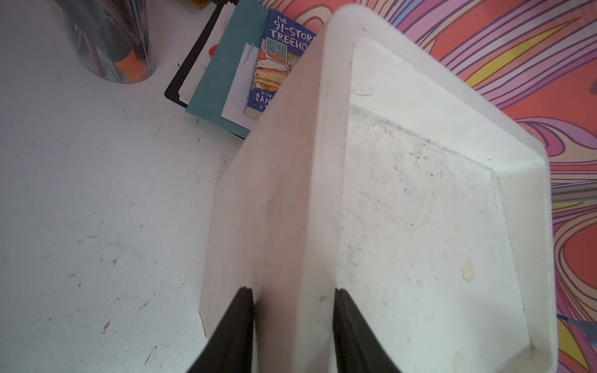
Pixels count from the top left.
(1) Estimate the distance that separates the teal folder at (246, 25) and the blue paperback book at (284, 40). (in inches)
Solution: about 2.8 inches
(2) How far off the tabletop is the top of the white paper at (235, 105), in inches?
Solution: about 1.1 inches
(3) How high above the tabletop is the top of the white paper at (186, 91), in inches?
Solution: about 0.6 inches
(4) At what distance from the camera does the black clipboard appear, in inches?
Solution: about 11.9 inches
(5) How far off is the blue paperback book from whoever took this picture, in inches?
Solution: about 14.3 inches
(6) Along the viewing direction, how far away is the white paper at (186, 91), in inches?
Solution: about 12.2 inches
